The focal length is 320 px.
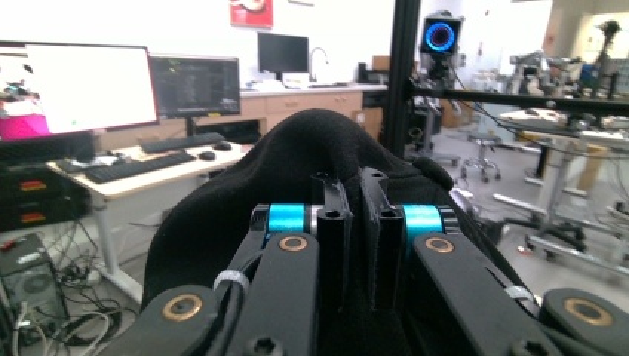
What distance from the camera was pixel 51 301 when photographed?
1288mm

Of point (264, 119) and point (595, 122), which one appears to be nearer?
point (595, 122)

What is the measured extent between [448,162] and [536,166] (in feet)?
3.337

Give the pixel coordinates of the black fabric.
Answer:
[297,156]

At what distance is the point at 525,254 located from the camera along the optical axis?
6.590 feet

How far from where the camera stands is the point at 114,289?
1.571m

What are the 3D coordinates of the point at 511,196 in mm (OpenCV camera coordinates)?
(1772, 167, 2889)

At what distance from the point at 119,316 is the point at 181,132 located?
1193 mm

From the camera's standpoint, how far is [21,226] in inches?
82.43

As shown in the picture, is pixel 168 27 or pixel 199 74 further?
pixel 168 27

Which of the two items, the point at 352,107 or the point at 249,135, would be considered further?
the point at 352,107

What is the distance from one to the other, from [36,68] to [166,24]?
5.089 feet

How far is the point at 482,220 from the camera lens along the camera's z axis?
2.213 metres

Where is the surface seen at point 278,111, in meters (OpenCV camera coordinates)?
(-0.341, -0.615, 3.004)

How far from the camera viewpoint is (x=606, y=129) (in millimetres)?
1680

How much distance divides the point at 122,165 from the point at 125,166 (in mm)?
36

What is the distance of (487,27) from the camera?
4.185 m

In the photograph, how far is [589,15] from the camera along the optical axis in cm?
402.9
